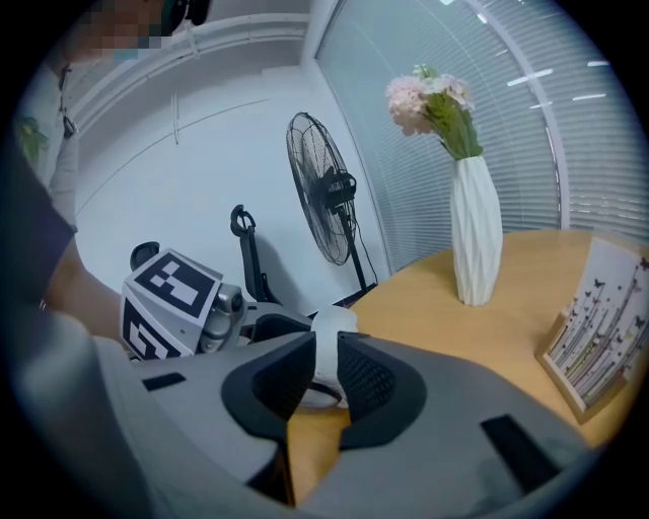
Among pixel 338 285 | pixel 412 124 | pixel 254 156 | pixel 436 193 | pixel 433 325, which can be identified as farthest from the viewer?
pixel 338 285

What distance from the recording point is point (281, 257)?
1245mm

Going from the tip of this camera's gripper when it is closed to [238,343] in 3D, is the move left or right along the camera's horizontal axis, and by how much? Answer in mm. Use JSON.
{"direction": "left", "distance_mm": 70}

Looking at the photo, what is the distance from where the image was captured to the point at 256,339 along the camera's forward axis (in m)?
0.145

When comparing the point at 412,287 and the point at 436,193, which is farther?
the point at 436,193

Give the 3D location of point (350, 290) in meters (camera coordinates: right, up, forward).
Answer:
(0.243, -0.337, 1.475)

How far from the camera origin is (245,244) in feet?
2.656

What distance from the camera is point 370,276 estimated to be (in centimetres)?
137.3

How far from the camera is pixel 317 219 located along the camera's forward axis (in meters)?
0.926

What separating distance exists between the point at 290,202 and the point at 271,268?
1.864 feet

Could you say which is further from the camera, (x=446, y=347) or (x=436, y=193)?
(x=436, y=193)

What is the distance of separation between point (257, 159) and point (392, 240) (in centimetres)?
128.3

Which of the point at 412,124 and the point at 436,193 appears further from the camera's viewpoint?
the point at 436,193

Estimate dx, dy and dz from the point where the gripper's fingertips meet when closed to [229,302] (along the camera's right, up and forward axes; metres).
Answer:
(-0.079, 0.012, 0.014)

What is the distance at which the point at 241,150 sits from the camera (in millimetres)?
1017

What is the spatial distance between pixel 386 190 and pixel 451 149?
0.954 m

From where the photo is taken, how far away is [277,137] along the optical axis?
107.1 centimetres

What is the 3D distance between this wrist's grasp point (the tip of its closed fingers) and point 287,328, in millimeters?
85

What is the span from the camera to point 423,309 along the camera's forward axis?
22.3 cm

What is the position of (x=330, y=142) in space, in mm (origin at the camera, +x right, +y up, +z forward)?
(13, 348, 403)

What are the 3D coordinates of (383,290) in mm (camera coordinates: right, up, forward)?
(126, -74, 315)

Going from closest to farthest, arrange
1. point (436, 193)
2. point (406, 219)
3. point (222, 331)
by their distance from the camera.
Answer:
point (222, 331)
point (436, 193)
point (406, 219)

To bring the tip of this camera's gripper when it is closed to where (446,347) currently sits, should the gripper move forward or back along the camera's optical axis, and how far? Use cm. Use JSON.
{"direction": "forward", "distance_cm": 4.0}

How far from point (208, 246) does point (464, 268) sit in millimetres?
1457

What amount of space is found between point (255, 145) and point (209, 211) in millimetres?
659

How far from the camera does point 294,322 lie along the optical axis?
17.6 cm

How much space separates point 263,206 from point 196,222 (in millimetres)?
579
